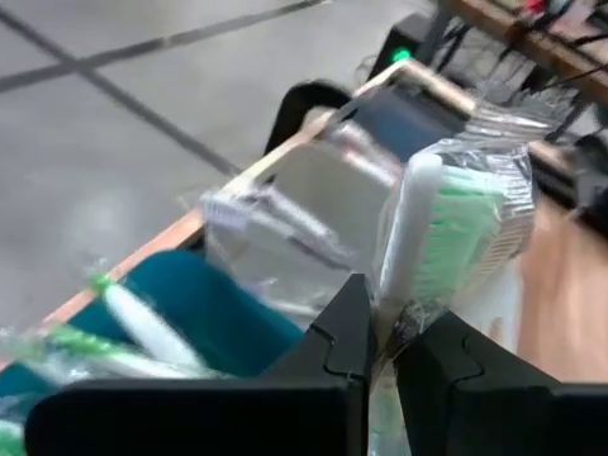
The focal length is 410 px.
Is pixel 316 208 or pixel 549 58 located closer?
pixel 316 208

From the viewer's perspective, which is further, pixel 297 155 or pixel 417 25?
pixel 417 25

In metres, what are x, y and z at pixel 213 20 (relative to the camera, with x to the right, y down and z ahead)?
(-0.548, -1.268, 2.571)

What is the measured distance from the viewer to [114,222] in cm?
136.1

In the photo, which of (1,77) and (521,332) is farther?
(1,77)

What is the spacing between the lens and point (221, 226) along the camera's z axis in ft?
0.755

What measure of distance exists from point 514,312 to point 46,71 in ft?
6.640

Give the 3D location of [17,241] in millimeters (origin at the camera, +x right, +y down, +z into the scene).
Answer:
(-800, 38, 1220)

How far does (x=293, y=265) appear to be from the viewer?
286 mm

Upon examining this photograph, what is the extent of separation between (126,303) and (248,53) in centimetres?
247.7

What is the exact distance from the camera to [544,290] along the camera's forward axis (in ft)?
1.375

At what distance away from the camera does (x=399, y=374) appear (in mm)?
83

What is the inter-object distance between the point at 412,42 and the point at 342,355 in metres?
2.236

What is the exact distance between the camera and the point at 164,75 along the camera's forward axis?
6.569ft

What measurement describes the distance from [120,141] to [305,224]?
153.9 cm

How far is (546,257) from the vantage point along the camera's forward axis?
18.24 inches

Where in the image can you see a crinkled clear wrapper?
[449, 234]

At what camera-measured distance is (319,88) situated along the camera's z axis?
46.4cm
